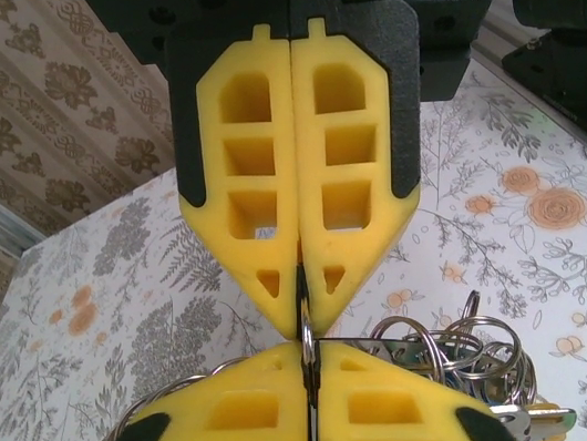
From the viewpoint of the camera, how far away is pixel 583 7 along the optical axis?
0.278 m

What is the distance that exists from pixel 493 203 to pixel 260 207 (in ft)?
0.986

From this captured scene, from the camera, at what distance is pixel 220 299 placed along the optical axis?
42.5cm

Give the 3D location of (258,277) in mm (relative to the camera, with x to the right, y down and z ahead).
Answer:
(-7, 12, 94)

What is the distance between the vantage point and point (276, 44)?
90 mm

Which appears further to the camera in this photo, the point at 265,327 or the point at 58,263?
the point at 58,263

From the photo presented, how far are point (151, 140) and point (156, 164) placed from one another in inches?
1.82

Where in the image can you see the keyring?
(307, 329)

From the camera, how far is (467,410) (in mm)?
63

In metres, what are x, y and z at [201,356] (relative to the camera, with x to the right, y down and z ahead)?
(-0.083, 0.121, 0.391)

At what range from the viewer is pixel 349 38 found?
8.8cm

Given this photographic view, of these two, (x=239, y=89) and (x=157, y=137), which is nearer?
(x=239, y=89)

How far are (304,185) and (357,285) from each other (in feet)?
0.078

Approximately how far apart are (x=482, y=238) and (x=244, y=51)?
11.51 inches

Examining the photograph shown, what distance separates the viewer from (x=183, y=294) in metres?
0.455

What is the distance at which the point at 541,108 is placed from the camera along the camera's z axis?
1.264 ft

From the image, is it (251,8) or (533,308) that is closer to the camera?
(251,8)

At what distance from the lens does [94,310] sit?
20.06 inches
